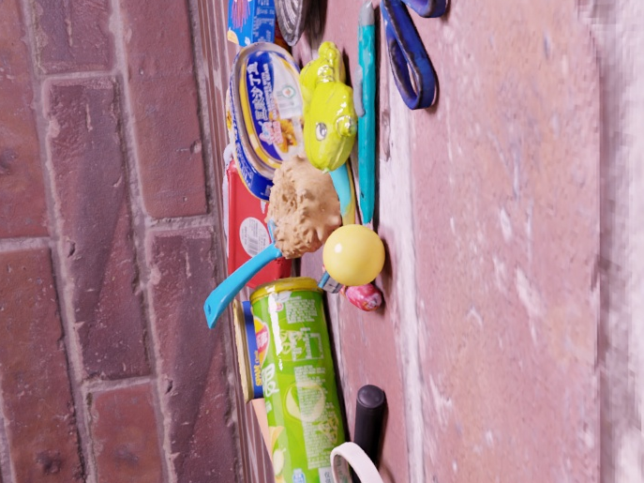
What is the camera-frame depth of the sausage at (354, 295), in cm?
64.3
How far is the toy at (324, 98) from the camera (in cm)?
61.3
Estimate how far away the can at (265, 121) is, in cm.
79.2
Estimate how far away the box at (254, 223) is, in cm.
96.7
